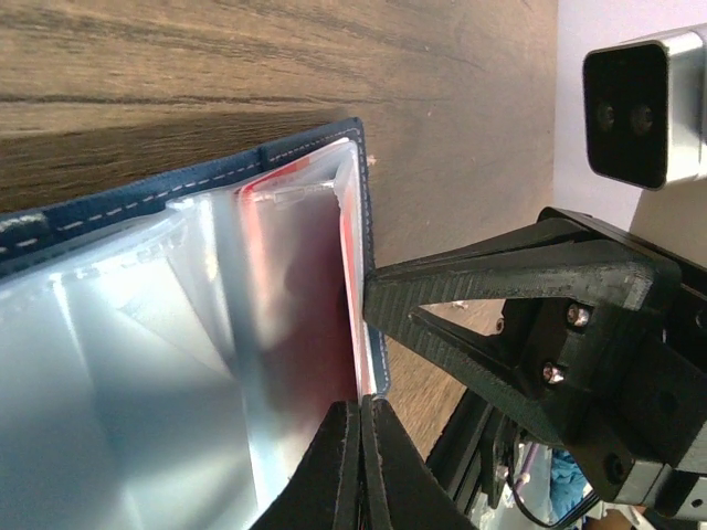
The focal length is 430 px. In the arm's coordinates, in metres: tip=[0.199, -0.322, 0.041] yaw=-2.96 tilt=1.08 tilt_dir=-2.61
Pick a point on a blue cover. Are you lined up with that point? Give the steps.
Blue cover: pixel (167, 192)
Going straight down, the gripper lands at: (255, 398)
Gap right in the picture ≈ -0.022 m
Gap up in the picture ≈ 0.052 m
Picture right, in the arm's axes = (cos(yaw), sin(yaw)) = (cos(-2.96), sin(-2.96)) = (-0.984, -0.181)
Picture up, in the arm's axes = (-sin(yaw), cos(yaw)) = (0.181, -0.984)
Move = gap right × picture right + gap up × picture up = -0.022 × (-0.984, -0.181) + 0.052 × (0.181, -0.984) = (0.031, -0.047) m
Target = tip + move = (0.199, -0.322) + (0.031, -0.047) = (0.230, -0.369) m
Length of the move = √(0.031² + (-0.047)²) = 0.056 m
Lined up (within 0.02 m)? 0.056 ≥ 0.02, so no
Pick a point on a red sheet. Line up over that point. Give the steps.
Red sheet: pixel (309, 287)
Going straight down, the gripper lands at: (255, 398)
Gap right in the picture ≈ 0.013 m
Gap up in the picture ≈ 0.028 m
Picture right, in the arm's axes = (cos(yaw), sin(yaw)) = (cos(-2.96), sin(-2.96)) = (-0.984, -0.181)
Picture up, in the arm's axes = (-sin(yaw), cos(yaw)) = (0.181, -0.984)
Move = gap right × picture right + gap up × picture up = 0.013 × (-0.984, -0.181) + 0.028 × (0.181, -0.984) = (-0.008, -0.030) m
Target = tip + move = (0.199, -0.322) + (-0.008, -0.030) = (0.191, -0.352) m
Length of the move = √((-0.008)² + (-0.030)²) = 0.031 m
Lined up to begin with (within 0.02 m)? 0.031 ≥ 0.02, so no
